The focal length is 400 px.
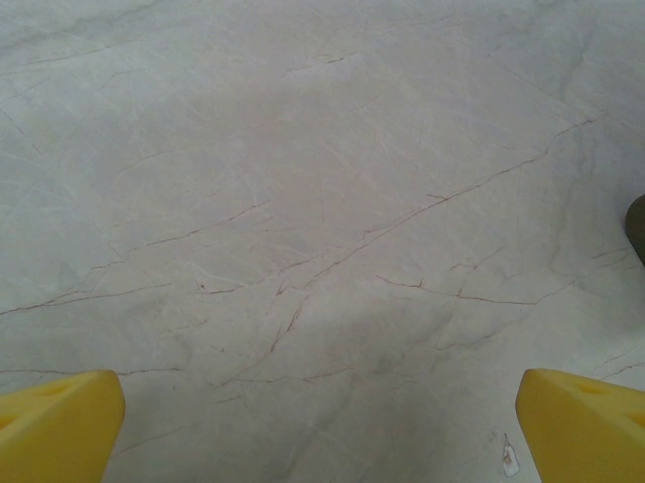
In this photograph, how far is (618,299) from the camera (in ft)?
0.499

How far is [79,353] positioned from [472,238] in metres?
0.139

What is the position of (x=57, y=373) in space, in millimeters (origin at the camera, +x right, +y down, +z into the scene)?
(-74, 37, 112)

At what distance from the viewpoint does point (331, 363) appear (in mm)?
125

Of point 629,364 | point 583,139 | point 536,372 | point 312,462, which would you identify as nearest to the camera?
point 536,372

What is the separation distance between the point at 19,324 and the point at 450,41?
214mm

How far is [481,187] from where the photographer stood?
6.40 inches

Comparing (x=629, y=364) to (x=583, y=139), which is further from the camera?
(x=583, y=139)

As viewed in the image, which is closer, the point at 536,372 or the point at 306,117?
the point at 536,372

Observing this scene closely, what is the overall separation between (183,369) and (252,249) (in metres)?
0.044

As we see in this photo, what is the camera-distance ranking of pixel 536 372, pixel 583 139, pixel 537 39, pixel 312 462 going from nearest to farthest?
pixel 536 372, pixel 312 462, pixel 583 139, pixel 537 39

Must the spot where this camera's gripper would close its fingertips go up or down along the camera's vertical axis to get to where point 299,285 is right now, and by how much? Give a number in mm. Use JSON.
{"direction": "up", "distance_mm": 21}

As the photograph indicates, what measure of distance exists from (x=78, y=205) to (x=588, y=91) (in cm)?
23.6

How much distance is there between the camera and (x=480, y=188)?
0.532 feet

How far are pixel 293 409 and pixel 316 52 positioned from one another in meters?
0.148

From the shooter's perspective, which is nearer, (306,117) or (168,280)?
(168,280)

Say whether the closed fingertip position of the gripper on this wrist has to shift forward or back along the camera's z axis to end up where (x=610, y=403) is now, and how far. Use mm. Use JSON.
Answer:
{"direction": "back", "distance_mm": 21}

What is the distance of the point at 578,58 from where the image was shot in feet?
0.680

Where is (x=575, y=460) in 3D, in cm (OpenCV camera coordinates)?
(4.9, 4.1, 7.4)

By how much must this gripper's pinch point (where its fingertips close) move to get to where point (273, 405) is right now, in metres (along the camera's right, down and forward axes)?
(-0.014, 0.013, 0.025)

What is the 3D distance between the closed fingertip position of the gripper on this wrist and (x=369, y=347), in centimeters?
4.0

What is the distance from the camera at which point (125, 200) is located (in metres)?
0.135

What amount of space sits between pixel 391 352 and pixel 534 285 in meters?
0.064

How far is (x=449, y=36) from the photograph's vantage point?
197 mm

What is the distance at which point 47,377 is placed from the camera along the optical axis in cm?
11.1

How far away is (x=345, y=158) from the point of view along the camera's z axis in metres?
0.157

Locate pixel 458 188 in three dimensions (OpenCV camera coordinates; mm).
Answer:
(57, -22, 160)
